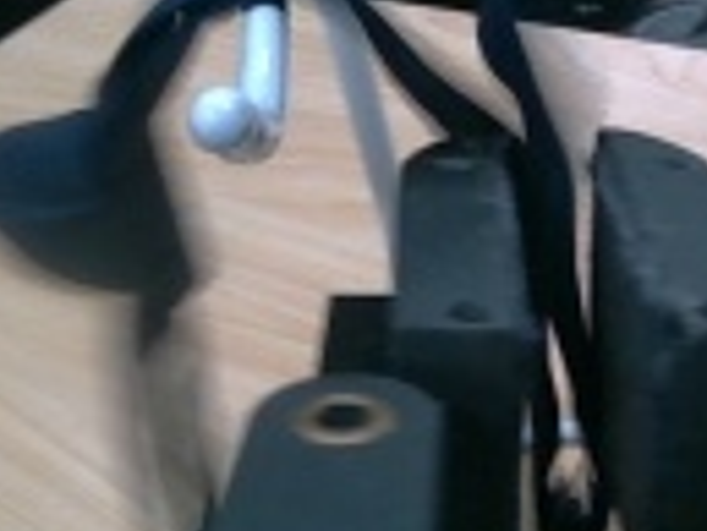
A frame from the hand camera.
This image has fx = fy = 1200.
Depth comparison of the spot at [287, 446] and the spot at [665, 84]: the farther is the spot at [665, 84].
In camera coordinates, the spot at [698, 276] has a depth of eight centimetres.
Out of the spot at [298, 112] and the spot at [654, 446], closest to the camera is the spot at [654, 446].
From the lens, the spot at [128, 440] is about thirty-six centimetres away.
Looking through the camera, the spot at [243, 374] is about thirty-seven centimetres away.
